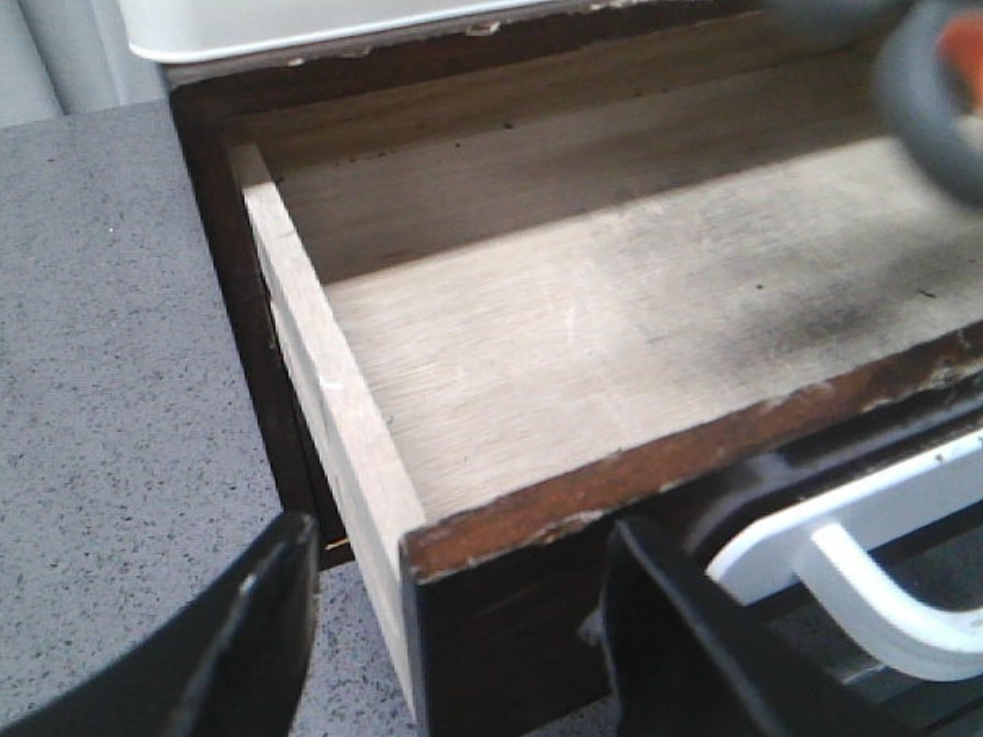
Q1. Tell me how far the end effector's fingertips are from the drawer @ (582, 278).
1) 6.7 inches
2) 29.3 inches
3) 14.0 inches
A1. 1

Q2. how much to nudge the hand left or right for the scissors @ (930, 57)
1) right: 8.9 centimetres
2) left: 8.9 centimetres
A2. 1

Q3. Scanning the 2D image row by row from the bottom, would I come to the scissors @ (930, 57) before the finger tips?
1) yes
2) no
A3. 2

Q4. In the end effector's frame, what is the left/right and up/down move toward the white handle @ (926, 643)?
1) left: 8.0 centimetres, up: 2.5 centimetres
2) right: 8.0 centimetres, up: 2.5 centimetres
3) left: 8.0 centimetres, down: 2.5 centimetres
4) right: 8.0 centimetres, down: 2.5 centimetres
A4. 4

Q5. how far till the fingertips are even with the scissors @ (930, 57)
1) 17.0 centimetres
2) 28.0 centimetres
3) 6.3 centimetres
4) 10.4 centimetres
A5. 3

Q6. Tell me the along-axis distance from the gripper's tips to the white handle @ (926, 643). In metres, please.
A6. 0.014 metres.

